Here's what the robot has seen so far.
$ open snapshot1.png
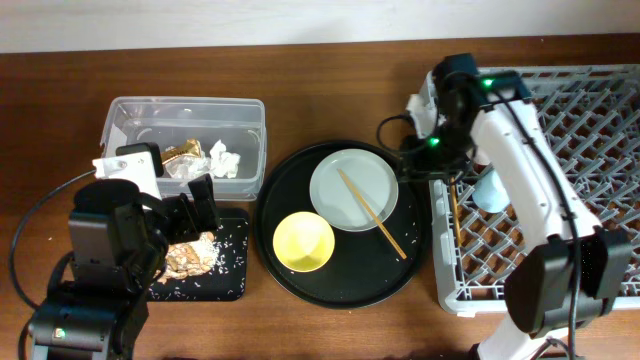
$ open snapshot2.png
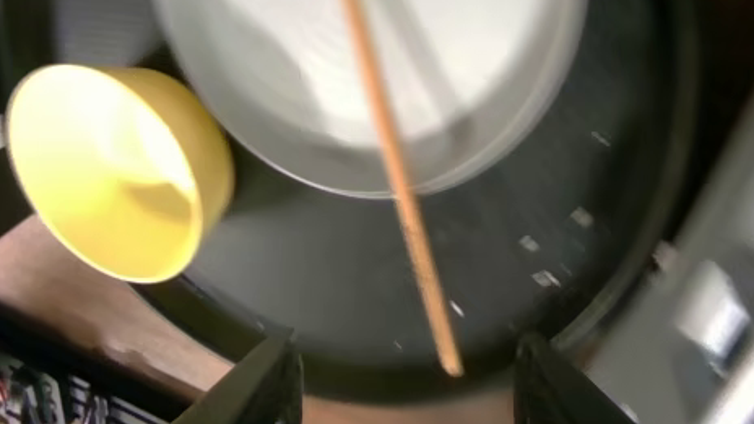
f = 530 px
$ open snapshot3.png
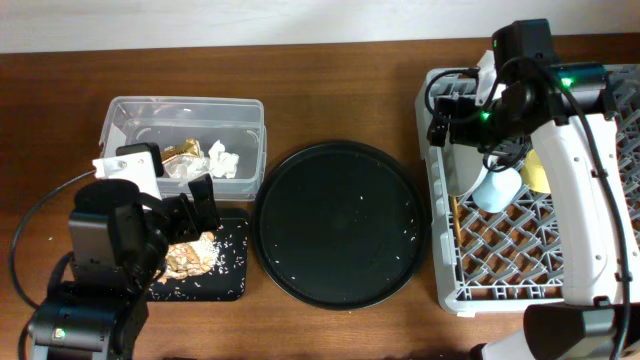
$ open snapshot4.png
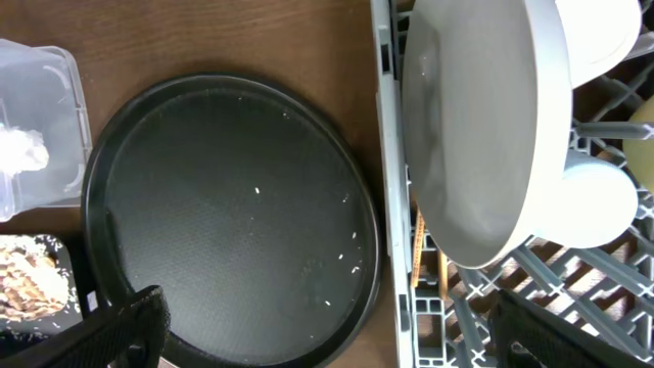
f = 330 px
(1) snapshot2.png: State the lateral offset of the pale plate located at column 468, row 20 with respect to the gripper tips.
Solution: 2.8 centimeters right.
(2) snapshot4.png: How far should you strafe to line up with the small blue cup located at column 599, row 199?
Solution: 16.8 centimeters right.
